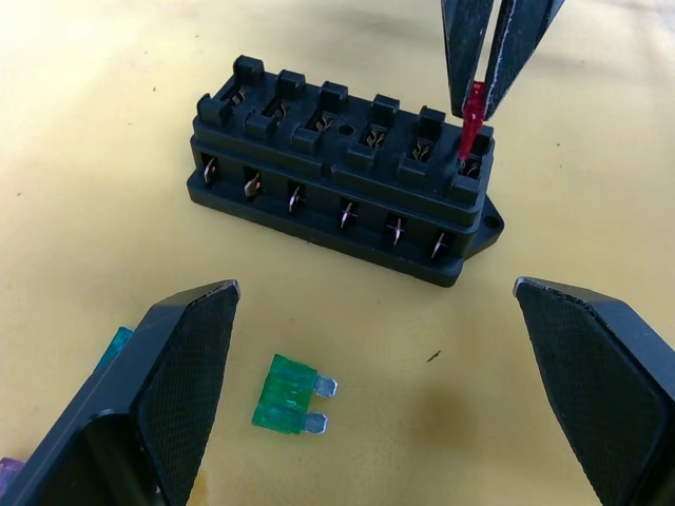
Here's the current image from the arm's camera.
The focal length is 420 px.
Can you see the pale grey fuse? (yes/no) No.
Give a pixel on a green fuse, and its distance along the optical axis in centimeters. 290,393, 10.8cm
